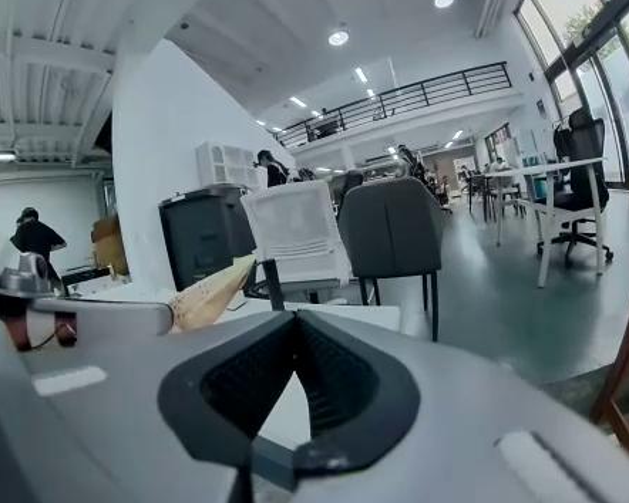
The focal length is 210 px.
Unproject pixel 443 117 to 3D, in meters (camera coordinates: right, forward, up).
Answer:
(3.020, 3.886, 2.880)

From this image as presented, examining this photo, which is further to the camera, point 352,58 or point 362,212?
point 352,58

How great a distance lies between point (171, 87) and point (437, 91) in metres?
5.37

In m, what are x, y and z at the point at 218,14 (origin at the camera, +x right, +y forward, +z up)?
(-2.019, 2.573, 5.016)

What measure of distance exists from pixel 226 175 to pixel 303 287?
2.32m

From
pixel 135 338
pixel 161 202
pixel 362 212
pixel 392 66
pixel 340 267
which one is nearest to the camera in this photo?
pixel 135 338

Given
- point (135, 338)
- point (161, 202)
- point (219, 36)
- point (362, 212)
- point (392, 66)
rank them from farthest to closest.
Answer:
point (392, 66) → point (219, 36) → point (161, 202) → point (362, 212) → point (135, 338)

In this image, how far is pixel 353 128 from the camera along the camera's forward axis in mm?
4849

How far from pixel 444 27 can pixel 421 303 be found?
20.004ft

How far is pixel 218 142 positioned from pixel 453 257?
10.333 ft

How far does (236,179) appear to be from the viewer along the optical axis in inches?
112.70

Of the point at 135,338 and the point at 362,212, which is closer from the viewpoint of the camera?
the point at 135,338

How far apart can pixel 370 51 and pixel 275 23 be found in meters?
2.55

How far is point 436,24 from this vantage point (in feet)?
9.54

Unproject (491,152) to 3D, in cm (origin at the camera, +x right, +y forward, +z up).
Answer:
(477.2, 443.6, 233.8)

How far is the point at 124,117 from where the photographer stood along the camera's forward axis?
966mm

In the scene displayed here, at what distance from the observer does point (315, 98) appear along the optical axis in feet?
17.62

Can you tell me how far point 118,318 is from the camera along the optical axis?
0.372 feet

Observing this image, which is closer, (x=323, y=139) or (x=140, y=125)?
(x=140, y=125)

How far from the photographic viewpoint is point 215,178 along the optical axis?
97.02 inches

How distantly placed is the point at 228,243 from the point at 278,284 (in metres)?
0.81

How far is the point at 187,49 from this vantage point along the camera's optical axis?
3.20 metres

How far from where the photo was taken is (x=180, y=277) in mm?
1375
